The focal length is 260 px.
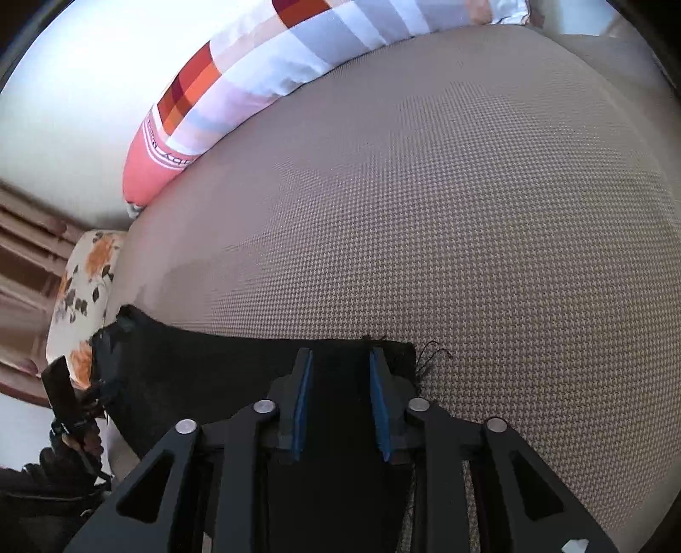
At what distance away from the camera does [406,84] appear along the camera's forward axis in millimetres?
158

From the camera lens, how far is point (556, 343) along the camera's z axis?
68 millimetres

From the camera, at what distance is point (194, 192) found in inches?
13.02

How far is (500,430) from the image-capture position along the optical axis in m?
0.061

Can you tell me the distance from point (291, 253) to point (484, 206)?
0.110m

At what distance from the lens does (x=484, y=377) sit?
82 mm

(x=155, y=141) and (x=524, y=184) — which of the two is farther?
(x=155, y=141)

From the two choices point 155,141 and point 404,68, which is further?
point 155,141

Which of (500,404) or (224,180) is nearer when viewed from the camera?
(500,404)

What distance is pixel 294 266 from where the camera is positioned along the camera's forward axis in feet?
0.495

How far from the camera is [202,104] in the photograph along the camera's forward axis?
0.259 m

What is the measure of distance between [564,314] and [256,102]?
38.4 centimetres

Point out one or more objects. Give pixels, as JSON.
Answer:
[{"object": "floral cushion", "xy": [85, 289]}]

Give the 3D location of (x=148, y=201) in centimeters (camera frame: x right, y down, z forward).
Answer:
(-51.1, -23.2, 53.8)

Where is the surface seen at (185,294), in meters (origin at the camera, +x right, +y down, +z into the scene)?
(-0.154, 0.006, 0.230)

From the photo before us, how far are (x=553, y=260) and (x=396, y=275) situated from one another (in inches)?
2.70

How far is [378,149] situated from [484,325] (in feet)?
0.397

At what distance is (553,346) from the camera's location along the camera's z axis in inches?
2.72
